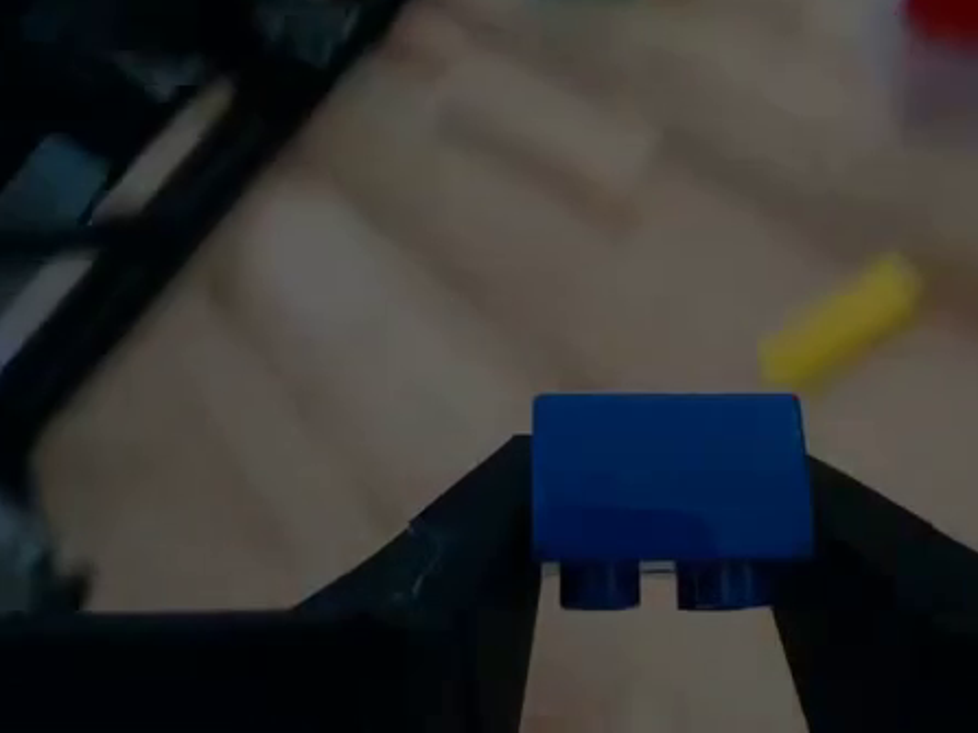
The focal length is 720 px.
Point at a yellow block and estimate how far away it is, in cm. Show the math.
Location: (860, 316)
Opposite edges: (825, 303), (861, 352)
Apparent span = √((861 − 825)² + (352 − 303)²) = 61 px
Physical span ≈ 2.6 cm
Distance from the camera = focal length × physical span / apparent span = 720 × 2.6 / 61 = 30.7 cm
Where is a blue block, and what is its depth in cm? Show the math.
Location: (672, 478)
Opposite edges: (532, 479), (808, 479)
Apparent span = 808 − 532 = 276 px
Physical span ≈ 3.2 cm
Distance from the camera = focal length × physical span / apparent span = 720 × 3.2 / 276 = 8.3 cm
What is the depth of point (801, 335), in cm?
31.1
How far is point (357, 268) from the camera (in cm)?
47.8
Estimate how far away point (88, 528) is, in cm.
49.1
